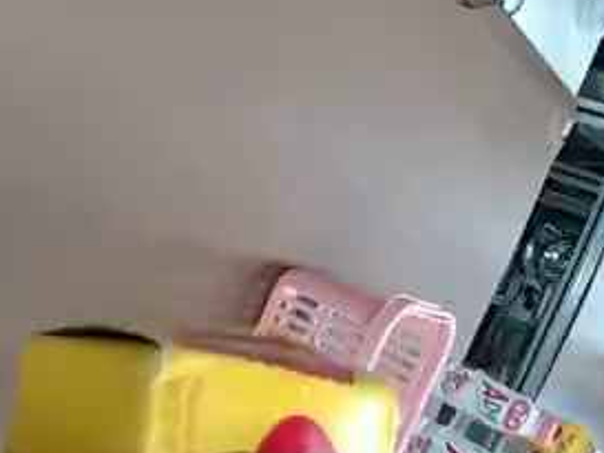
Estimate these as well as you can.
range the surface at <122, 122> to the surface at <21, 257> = 0.135 meters
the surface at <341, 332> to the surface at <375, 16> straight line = 0.335 meters
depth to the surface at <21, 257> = 0.637 meters
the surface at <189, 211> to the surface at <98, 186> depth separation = 0.107 meters
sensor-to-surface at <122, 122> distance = 0.676 meters
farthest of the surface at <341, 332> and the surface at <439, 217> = the surface at <439, 217>
